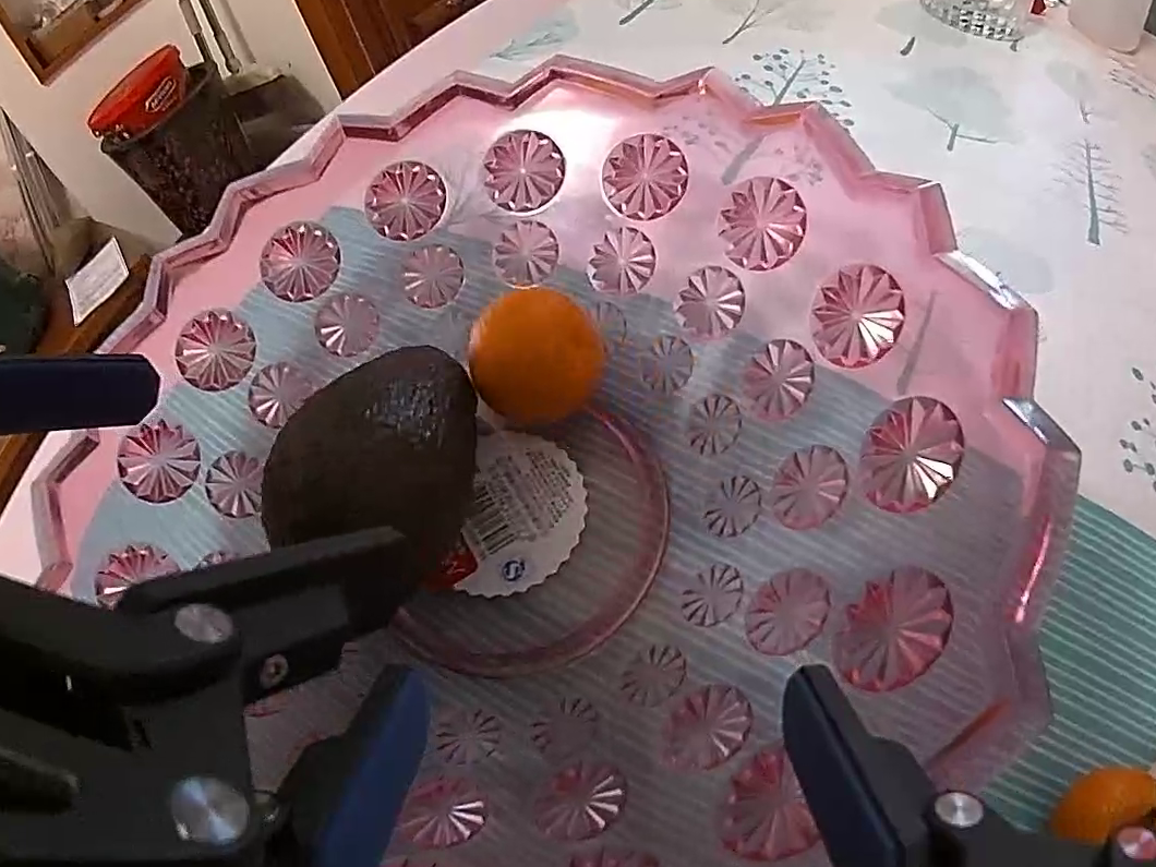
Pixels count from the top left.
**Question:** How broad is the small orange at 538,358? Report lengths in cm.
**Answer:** It's about 4.0 cm across.

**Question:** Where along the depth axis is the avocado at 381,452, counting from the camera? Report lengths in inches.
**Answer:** Roughly 6.4 in from the viewpoint.

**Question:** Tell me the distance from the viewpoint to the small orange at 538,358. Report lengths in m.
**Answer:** It's roughly 0.181 m from the lens.

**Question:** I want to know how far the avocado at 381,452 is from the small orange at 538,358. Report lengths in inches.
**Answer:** It's about 2.0 in.

